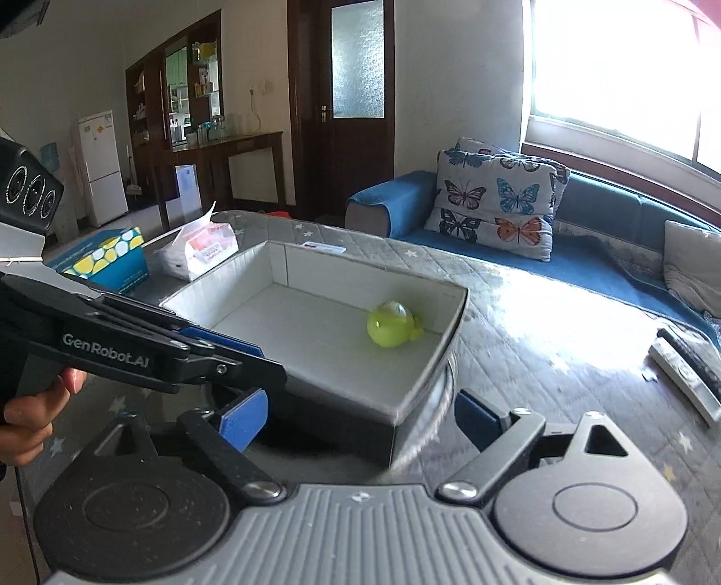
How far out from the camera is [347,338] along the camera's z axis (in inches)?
14.82

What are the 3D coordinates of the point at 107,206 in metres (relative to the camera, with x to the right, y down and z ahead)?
(-3.119, -1.304, 3.127)

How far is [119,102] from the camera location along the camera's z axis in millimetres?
2954

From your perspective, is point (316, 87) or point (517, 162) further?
point (316, 87)

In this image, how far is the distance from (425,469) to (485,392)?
0.355 ft

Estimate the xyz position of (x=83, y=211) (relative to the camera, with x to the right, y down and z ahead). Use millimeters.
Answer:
(-3596, -1315, 3108)

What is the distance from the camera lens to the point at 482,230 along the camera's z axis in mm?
1424

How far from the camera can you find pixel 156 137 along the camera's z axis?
3327 mm

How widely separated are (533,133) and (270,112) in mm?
1984

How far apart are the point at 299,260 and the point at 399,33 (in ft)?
6.42

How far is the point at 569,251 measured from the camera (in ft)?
4.57

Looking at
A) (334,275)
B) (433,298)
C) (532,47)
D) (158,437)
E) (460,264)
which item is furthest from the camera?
(532,47)

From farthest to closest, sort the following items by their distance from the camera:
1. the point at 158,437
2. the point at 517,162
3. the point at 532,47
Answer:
the point at 532,47 > the point at 517,162 > the point at 158,437

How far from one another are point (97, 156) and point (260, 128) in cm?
238.5

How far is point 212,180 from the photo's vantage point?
2700mm

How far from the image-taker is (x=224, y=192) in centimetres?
283.5

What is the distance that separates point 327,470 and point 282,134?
8.567 feet

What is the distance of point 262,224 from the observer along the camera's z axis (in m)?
0.72

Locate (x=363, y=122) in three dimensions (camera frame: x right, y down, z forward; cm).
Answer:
(2.7, -135.6, 212.2)

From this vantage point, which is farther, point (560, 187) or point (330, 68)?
point (330, 68)

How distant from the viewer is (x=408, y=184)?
1.52m

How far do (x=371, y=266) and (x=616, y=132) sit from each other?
251.4 centimetres
